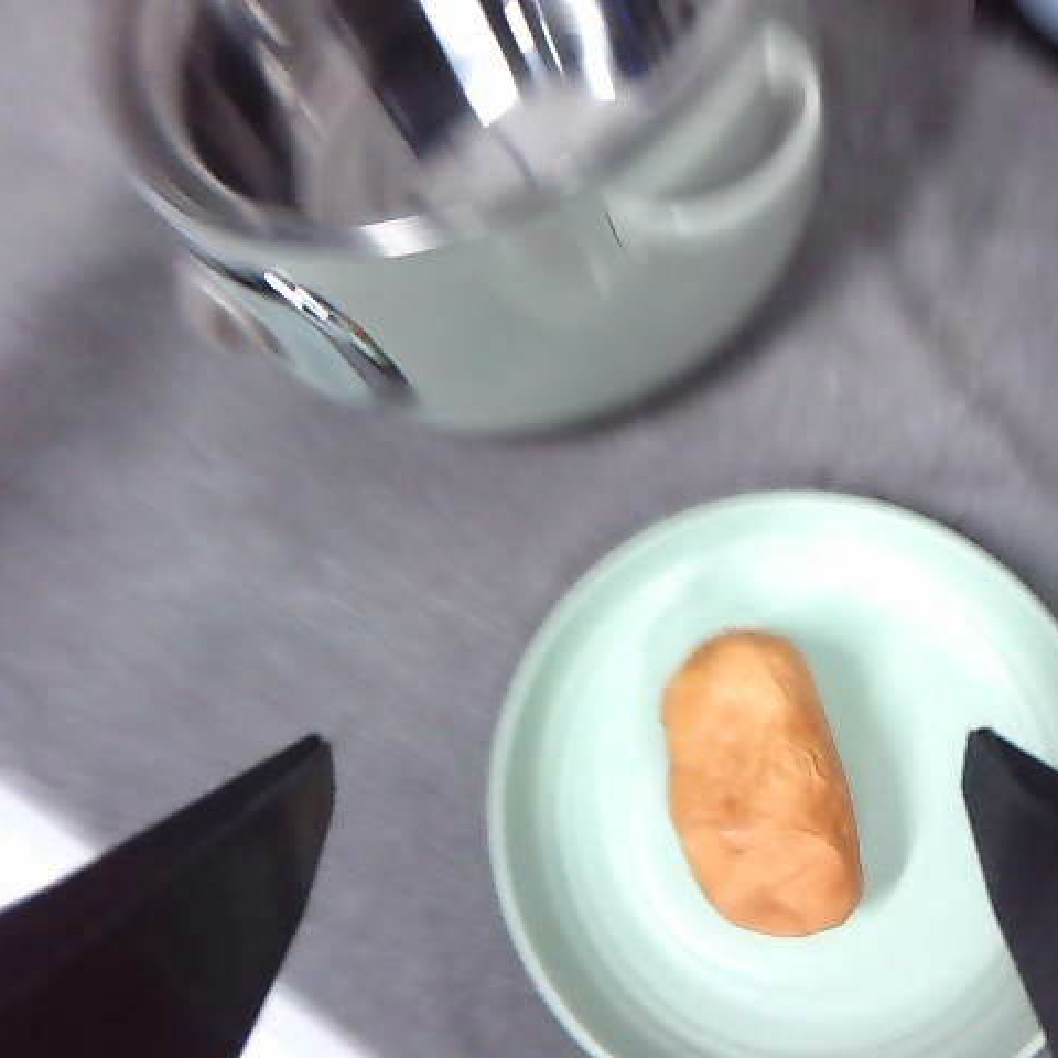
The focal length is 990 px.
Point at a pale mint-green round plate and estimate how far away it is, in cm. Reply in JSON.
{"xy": [926, 644], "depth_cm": 34.1}
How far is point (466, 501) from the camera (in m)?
0.41
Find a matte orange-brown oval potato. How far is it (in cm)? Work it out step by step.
Position in the image: (759, 794)
Edge pixels: (710, 640), (800, 933)
Size in the image = √((800 - 710)² + (933 - 640)²) = 307 px
True size ≈ 9.0 cm
Distance = focal length × true size / size in the image = 990 × 9.0 / 307 = 29.0 cm
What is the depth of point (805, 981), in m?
0.31
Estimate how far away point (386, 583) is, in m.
0.41
